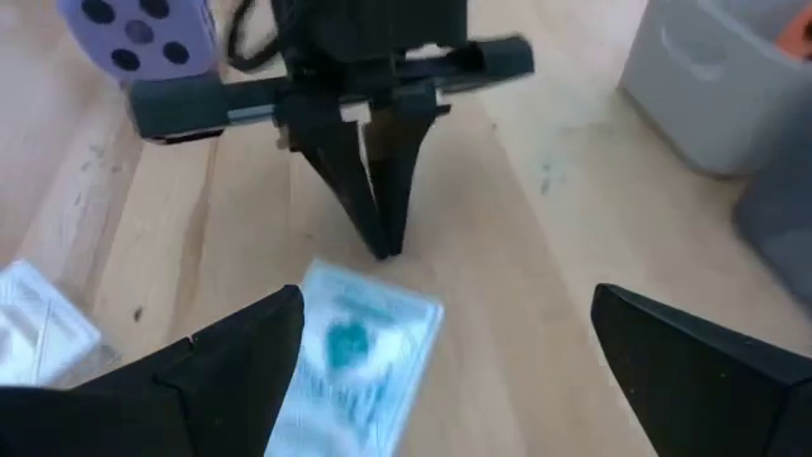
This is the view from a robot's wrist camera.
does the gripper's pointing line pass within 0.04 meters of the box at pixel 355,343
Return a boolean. False
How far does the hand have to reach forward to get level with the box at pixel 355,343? About 0.063 meters.
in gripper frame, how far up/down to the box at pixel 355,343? Down: 0.060 meters.
